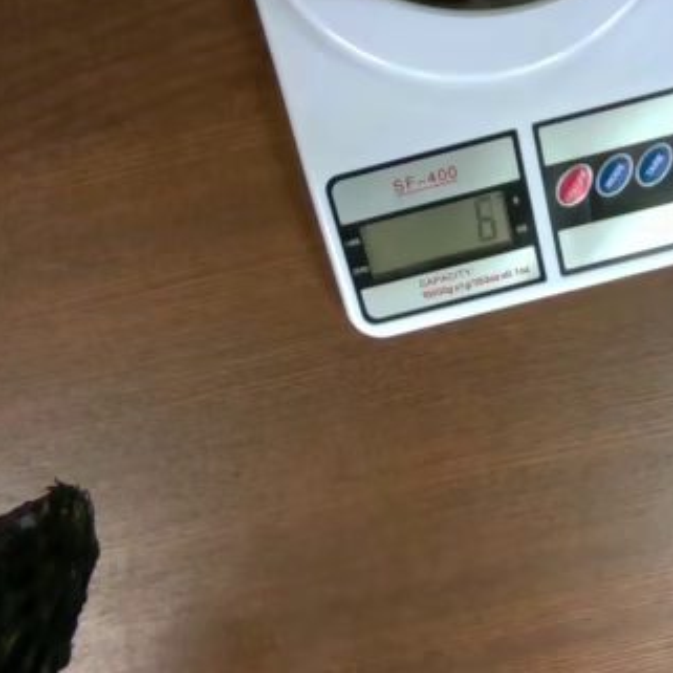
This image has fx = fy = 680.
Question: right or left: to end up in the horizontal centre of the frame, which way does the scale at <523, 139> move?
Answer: left

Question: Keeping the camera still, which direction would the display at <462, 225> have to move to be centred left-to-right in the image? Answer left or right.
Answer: left

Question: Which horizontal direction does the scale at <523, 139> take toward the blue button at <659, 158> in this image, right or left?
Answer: right

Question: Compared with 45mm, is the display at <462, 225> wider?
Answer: no

